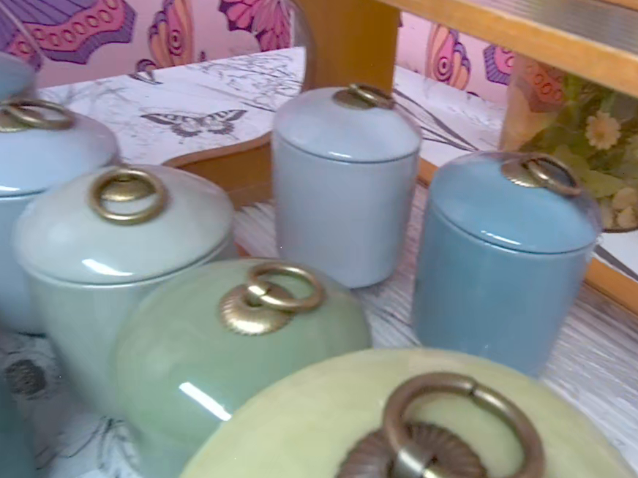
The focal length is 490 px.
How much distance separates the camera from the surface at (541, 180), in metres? Approximately 0.19 m
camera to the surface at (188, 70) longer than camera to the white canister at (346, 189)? Yes
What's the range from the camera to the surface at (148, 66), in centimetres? Approximately 68 cm
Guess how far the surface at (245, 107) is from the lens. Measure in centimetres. Approximately 52 cm
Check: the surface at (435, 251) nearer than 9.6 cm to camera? No
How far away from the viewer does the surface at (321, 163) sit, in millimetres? Approximately 233 mm
